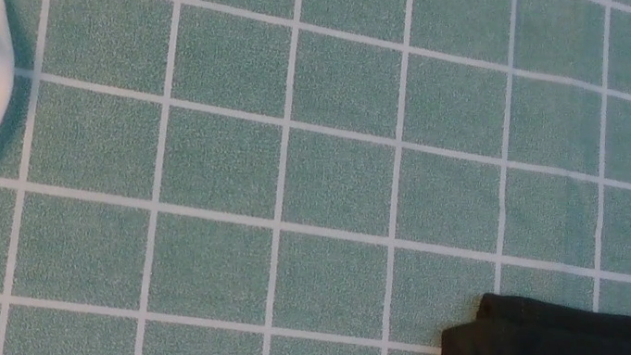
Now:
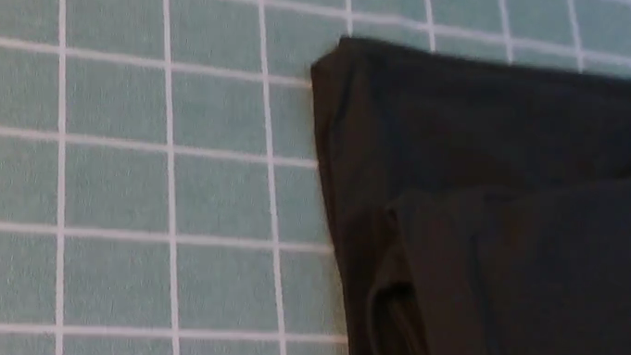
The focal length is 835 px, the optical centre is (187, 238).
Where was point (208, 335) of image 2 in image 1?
out of view
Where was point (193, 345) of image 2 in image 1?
out of view
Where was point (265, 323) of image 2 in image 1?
out of view
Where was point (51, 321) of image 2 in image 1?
out of view
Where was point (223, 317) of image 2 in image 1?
out of view
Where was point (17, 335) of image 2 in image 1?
out of view
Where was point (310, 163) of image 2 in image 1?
out of view
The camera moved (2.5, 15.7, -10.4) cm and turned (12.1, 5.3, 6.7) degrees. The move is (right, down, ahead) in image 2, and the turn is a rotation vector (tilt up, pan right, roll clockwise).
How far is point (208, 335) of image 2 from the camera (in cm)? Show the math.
Match in image 1: out of view, so can't triangulate
Estimated depth ≈ 38.0 cm
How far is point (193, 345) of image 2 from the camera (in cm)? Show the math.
Match in image 1: out of view, so can't triangulate
Estimated depth ≈ 37.6 cm
